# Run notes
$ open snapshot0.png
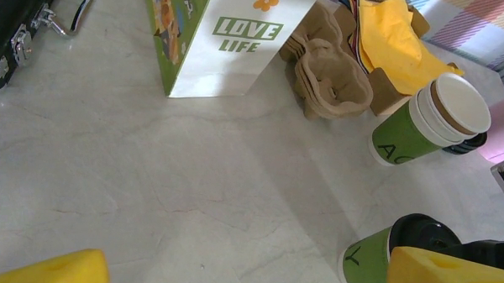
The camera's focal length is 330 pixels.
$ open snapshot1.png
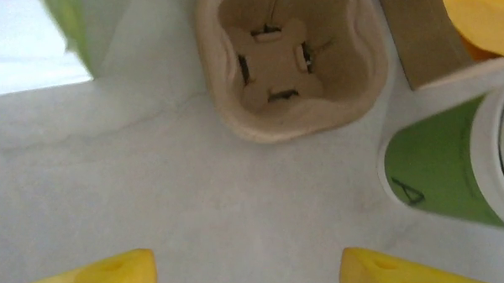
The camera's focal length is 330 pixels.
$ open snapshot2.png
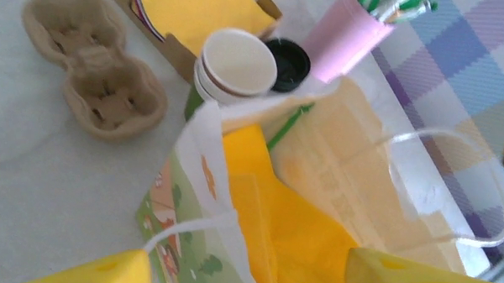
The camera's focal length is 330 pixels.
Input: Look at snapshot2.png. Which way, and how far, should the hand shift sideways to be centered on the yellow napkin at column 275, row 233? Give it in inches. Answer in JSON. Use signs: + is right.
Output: {"right_in": 1.1}
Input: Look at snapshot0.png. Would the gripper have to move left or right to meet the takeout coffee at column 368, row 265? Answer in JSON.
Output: {"value": "right"}
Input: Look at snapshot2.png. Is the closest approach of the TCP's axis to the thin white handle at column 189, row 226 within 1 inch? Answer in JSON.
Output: {"value": false}
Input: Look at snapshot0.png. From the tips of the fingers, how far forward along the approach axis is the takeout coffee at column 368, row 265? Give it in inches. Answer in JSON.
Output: {"value_in": 7.5}
